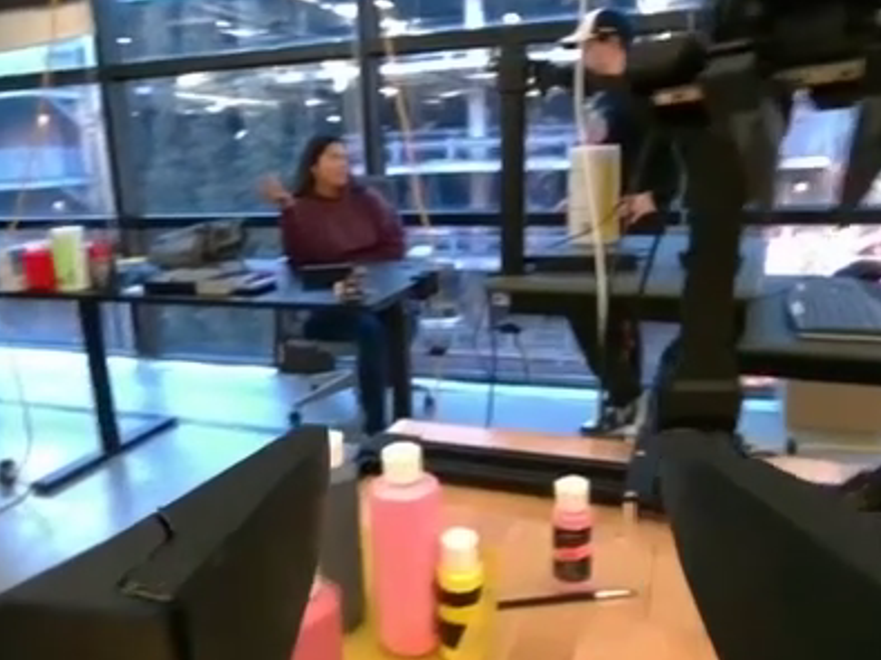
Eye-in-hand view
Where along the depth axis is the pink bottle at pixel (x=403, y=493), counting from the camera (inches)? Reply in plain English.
Maybe 20.8 in.
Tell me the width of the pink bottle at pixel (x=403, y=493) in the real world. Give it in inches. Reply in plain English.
Around 1.9 in across.
